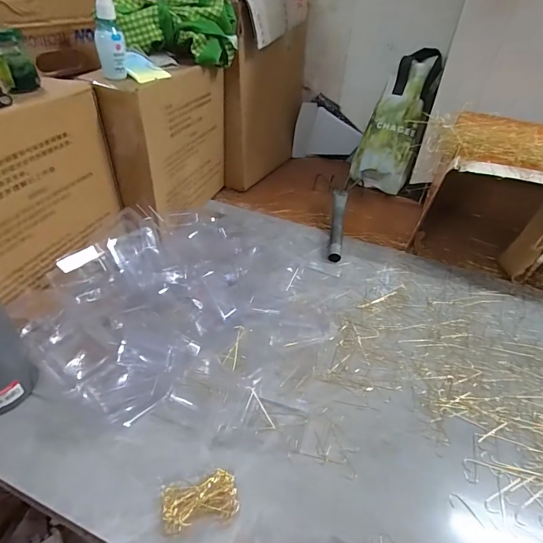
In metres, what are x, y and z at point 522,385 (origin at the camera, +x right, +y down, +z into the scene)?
(0.345, 0.156, 0.519)

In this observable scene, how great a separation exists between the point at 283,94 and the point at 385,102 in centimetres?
25.0

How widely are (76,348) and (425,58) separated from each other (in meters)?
0.95

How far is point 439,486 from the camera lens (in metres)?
0.41

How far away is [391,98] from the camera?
2.874 ft

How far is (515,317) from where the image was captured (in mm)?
627

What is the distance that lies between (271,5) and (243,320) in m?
0.64

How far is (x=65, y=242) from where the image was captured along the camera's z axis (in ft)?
1.87

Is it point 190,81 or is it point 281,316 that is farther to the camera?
point 190,81

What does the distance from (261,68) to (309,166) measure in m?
0.32

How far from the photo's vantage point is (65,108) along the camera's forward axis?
0.51 m

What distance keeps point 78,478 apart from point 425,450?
38.1 centimetres

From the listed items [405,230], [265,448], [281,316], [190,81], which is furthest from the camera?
[405,230]

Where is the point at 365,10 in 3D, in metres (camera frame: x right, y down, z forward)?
(0.229, -0.633, 0.916)

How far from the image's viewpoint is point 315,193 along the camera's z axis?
93.7 centimetres

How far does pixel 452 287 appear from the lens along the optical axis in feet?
2.20

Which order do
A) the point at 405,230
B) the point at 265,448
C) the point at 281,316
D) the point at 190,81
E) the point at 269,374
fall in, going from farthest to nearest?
1. the point at 405,230
2. the point at 190,81
3. the point at 281,316
4. the point at 269,374
5. the point at 265,448

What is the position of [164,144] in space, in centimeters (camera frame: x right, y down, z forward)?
(-17.6, -21.0, 62.2)

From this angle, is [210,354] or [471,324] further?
[471,324]

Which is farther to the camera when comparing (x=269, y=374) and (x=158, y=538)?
(x=269, y=374)

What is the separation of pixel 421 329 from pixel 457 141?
31.8 cm

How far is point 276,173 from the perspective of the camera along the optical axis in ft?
3.29

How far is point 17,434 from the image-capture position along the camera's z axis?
0.42 metres
